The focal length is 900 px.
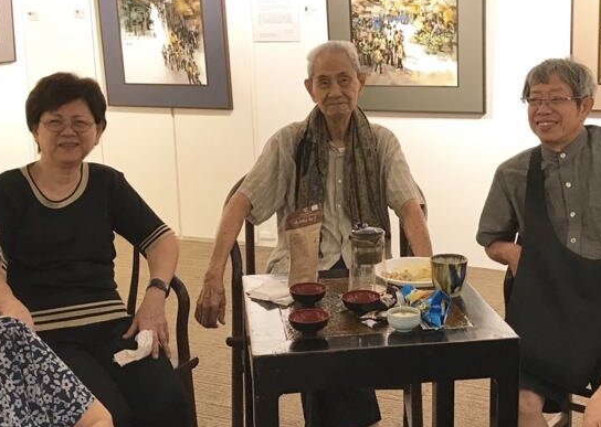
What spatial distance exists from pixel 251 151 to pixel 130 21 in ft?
3.71

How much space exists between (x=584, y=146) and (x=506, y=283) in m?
0.45

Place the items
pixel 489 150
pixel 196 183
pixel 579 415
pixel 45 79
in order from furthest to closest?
pixel 196 183 → pixel 489 150 → pixel 579 415 → pixel 45 79

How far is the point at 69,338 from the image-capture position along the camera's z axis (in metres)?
2.48

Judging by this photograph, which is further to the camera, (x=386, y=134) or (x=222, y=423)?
(x=222, y=423)

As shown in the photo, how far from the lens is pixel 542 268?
237cm

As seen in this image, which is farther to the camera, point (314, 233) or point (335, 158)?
point (335, 158)

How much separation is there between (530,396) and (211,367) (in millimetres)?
1802

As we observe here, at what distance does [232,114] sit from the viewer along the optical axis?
5470mm

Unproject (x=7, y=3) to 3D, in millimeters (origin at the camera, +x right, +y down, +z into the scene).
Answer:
(-1906, -1367, 5954)

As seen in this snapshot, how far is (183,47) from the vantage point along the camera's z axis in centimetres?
550

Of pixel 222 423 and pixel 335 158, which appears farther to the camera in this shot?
pixel 222 423

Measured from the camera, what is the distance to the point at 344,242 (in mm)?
2678

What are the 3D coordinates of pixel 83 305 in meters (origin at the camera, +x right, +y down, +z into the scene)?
(-0.61, 0.26, 2.54)

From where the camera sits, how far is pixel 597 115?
14.4 ft

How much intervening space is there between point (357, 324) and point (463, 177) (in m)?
3.00

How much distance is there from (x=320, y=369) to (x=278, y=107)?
362 centimetres

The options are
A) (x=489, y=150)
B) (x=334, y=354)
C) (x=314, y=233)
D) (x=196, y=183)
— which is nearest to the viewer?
(x=334, y=354)

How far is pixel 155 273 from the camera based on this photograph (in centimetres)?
260

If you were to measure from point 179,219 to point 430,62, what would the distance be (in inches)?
80.2

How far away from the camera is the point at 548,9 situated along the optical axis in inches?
173

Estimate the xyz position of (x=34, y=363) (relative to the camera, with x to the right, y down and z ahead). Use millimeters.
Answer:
(-510, 289, 1750)

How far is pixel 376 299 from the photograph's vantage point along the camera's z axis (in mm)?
2003
